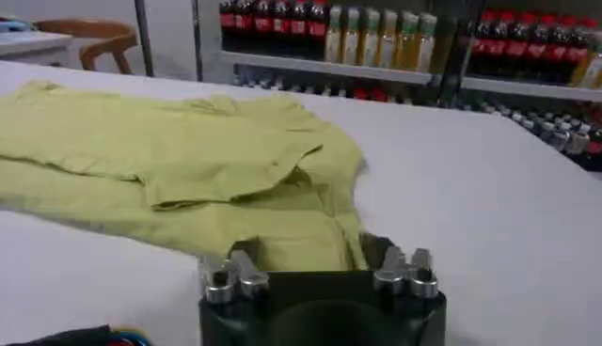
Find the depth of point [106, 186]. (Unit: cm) The depth is 29.0cm.
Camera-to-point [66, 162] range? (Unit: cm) Around 31.9cm.
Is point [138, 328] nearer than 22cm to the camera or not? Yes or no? yes
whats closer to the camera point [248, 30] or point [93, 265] Point [93, 265] is closer.
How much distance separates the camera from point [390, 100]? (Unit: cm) About 135.8cm.
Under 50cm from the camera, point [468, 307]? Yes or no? yes
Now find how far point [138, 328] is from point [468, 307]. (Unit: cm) They're about 20.5cm apart.
